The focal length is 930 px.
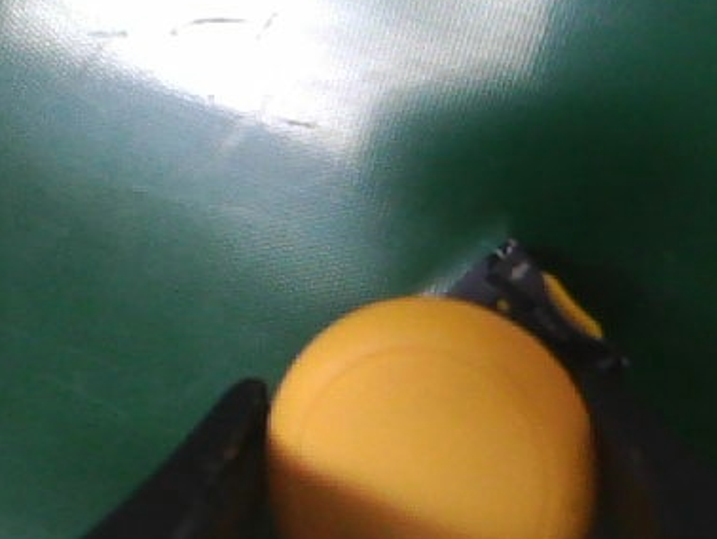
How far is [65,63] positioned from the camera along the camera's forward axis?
0.590ft

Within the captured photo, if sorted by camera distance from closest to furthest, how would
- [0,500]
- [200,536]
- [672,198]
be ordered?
[200,536]
[672,198]
[0,500]

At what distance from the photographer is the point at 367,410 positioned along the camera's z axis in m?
0.101

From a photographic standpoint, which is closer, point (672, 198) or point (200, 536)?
point (200, 536)

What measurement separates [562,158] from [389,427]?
0.291 ft

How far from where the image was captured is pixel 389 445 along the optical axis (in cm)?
10.0

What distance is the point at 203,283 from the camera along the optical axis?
0.183m

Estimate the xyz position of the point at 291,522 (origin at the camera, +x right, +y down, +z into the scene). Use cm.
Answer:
(-0.7, 2.7, 10.3)

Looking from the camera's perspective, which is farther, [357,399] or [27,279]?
[27,279]

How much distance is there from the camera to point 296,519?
0.102m

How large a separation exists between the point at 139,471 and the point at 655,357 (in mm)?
102

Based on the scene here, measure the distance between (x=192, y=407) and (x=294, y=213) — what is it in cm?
4.3

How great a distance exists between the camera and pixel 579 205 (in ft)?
0.568

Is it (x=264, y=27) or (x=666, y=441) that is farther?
(x=264, y=27)

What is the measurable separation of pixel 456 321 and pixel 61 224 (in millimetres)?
105

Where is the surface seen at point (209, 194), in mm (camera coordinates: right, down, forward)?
(-28, -14, 180)

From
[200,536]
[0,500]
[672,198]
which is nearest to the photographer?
[200,536]

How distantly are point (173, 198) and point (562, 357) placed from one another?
0.289 feet

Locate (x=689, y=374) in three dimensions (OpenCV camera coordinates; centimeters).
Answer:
(6.2, 2.0, 17.5)

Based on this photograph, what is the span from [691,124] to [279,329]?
0.285ft

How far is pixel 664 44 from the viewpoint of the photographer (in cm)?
16.8

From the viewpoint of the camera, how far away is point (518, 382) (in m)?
0.101

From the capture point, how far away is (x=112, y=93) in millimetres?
180
